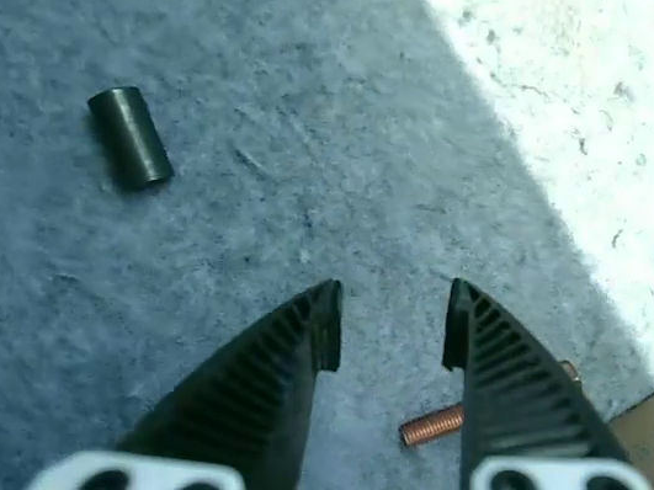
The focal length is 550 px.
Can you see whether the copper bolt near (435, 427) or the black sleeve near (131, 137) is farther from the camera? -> the copper bolt
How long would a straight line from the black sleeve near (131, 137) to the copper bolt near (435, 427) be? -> ~6 inches
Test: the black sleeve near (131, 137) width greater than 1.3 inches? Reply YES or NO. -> NO
